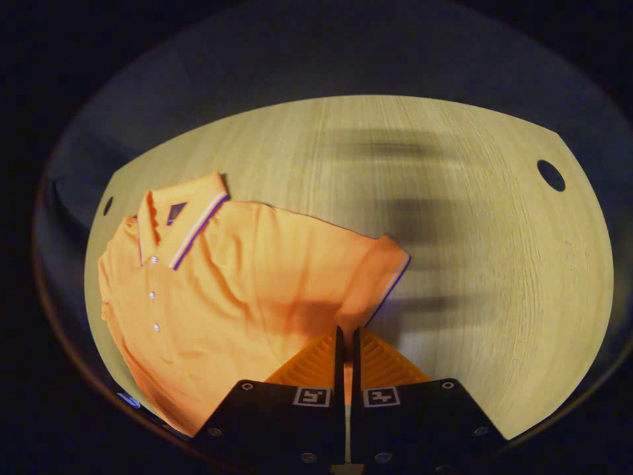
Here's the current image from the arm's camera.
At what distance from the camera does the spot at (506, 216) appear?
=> 13.4 centimeters.
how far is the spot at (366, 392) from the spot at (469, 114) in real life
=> 34.4 centimeters.
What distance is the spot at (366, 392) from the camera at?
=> 6.1 centimeters.
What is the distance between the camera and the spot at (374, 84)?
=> 20.5 centimeters.
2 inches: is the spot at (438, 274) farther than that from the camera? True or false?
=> True.
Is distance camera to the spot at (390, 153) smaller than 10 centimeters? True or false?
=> False.
